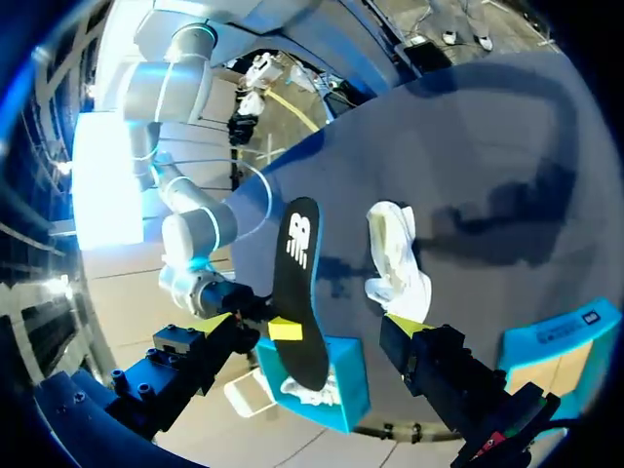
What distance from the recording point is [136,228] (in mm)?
1227

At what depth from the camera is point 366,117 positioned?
475 mm

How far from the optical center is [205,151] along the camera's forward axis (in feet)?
6.57

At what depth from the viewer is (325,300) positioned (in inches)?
24.47

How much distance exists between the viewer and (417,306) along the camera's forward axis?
37.9 cm

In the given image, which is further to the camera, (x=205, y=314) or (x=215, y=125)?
(x=215, y=125)

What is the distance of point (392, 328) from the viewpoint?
0.283 ft

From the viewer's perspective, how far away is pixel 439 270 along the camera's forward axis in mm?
394

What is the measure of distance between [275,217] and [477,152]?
26.22 inches

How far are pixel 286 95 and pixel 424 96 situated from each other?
1887 millimetres

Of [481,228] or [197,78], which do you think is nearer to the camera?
[197,78]

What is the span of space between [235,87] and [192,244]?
2977 mm

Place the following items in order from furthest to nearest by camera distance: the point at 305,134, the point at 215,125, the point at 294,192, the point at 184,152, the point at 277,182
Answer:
the point at 215,125
the point at 184,152
the point at 305,134
the point at 277,182
the point at 294,192

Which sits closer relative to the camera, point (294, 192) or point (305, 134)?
point (294, 192)

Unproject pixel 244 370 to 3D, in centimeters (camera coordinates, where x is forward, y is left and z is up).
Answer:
(218.4, 85.2, -171.3)

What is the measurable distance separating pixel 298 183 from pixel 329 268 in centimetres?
28.8

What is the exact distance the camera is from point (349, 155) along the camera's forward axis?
524mm

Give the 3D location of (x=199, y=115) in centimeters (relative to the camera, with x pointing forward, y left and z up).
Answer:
(29.3, 20.6, 22.9)

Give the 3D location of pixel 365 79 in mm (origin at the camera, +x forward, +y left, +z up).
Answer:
(666, -236, 683)

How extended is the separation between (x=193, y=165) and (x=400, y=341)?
2420 millimetres

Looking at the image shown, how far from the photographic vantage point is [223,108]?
6.960 feet

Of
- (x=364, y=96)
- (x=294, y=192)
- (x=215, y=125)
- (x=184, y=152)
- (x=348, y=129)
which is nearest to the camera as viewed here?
(x=348, y=129)

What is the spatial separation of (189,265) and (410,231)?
471 millimetres
